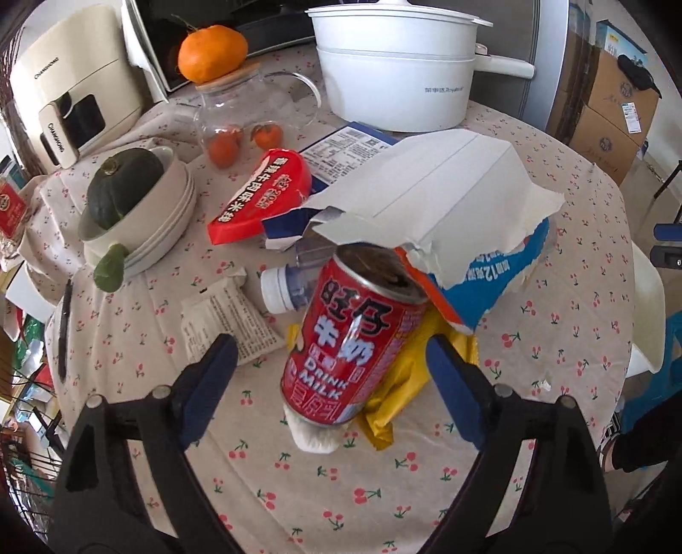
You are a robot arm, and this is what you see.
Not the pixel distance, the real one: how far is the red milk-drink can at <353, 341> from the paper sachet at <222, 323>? 11.2 centimeters
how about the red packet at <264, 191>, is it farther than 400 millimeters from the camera nope
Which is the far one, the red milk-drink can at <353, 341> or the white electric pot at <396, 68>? the white electric pot
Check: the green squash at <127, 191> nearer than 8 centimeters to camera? nope
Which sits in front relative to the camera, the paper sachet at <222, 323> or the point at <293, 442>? the point at <293, 442>
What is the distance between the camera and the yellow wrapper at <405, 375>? 11.7 centimeters
